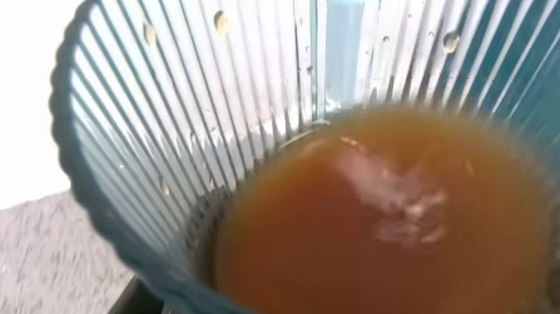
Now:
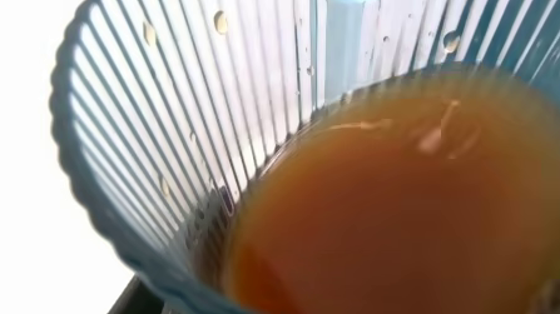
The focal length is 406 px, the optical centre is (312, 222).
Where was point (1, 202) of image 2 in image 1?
out of view
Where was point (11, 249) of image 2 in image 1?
out of view
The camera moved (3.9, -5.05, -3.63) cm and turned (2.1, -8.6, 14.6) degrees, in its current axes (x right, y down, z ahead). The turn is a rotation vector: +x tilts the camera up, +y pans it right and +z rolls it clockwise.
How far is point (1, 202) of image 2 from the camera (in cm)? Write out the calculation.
Match in image 1: out of view, so can't triangulate
Estimated depth ≈ 24.2 cm
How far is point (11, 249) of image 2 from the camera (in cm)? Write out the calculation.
Match in image 1: out of view, so can't triangulate
Estimated depth ≈ 27.4 cm
